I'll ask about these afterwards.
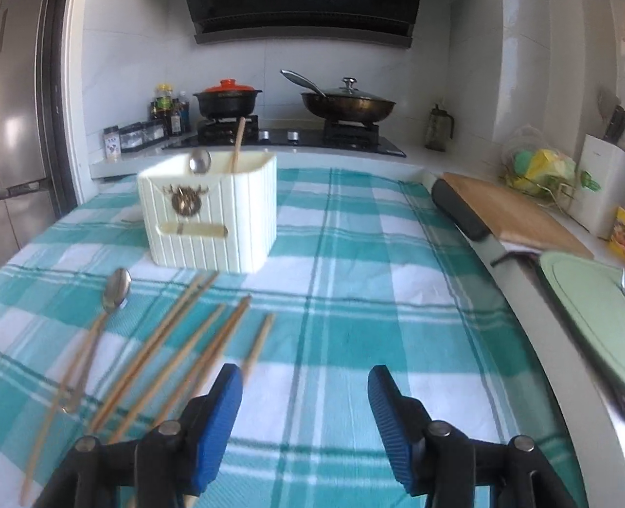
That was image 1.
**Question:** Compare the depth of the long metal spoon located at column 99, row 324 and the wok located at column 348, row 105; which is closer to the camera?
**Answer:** the long metal spoon

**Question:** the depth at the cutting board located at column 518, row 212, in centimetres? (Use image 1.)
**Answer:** around 43.7cm

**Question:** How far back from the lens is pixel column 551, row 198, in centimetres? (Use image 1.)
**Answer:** around 61.8cm

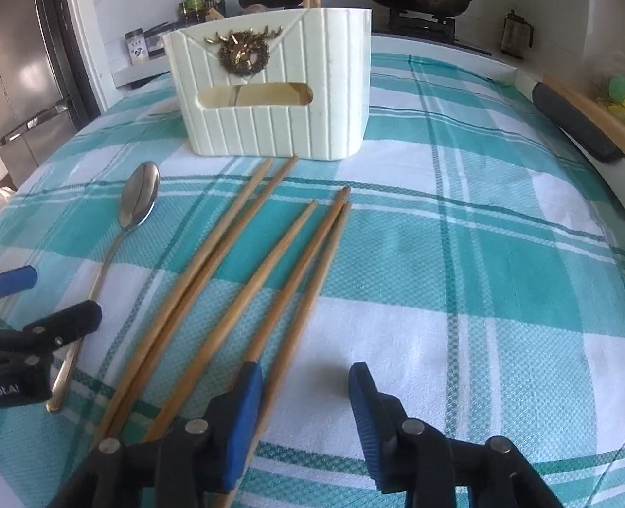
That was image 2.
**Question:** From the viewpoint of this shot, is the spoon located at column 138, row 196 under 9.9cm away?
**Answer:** nope

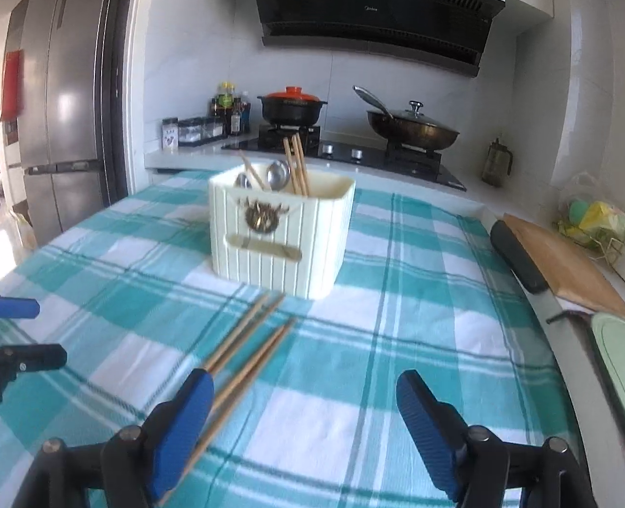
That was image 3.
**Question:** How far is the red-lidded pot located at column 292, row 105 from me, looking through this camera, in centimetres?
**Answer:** around 92.0cm

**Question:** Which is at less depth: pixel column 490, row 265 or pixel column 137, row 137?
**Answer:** pixel column 490, row 265

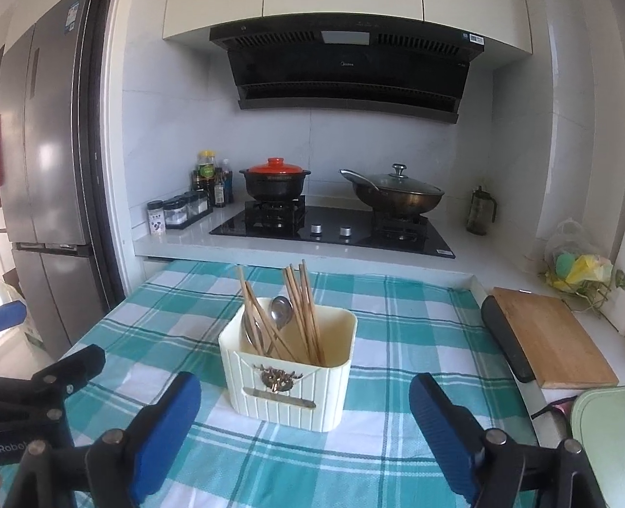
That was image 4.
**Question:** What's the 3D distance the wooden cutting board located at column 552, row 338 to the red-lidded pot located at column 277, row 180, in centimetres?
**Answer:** around 88.9cm

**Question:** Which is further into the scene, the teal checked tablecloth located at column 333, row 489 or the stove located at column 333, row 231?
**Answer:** the stove

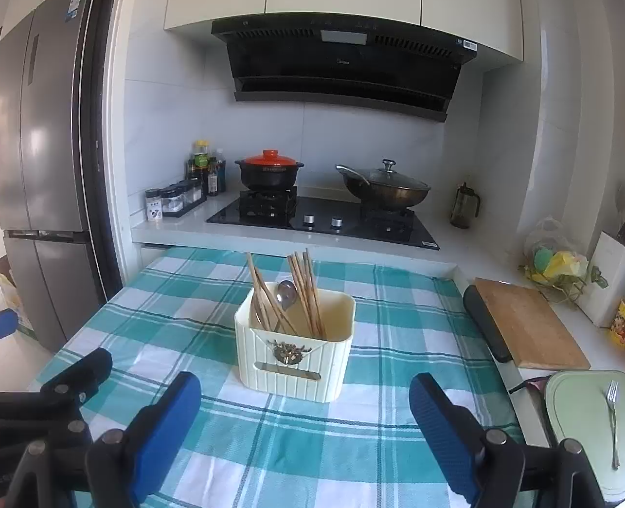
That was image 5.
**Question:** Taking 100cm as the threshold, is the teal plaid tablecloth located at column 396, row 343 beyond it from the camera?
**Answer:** nope

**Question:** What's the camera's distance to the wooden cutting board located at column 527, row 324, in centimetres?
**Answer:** around 50.4cm

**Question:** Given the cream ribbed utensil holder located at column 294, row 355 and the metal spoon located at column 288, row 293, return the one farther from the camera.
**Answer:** the metal spoon

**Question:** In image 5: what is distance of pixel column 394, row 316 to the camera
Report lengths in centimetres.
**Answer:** around 64.0cm

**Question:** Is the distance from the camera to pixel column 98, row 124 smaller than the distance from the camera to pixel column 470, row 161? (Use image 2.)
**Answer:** nope

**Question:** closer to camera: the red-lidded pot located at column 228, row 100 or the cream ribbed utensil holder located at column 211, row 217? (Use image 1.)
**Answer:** the cream ribbed utensil holder

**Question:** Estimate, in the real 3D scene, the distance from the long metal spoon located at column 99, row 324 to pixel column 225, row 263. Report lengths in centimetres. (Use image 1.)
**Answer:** around 16.9cm

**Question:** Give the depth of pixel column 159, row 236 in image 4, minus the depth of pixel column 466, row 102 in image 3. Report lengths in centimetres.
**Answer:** -14.3cm

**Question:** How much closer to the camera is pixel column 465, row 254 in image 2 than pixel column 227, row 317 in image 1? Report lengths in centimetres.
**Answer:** 12.5cm

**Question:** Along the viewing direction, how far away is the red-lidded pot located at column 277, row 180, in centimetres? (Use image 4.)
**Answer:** around 97.3cm

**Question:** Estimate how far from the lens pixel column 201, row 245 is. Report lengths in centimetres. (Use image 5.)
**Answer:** around 86.8cm

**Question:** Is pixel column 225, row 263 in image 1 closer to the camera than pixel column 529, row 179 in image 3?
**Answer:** yep

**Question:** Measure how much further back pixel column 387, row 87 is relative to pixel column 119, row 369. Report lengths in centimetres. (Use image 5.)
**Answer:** around 61.3cm

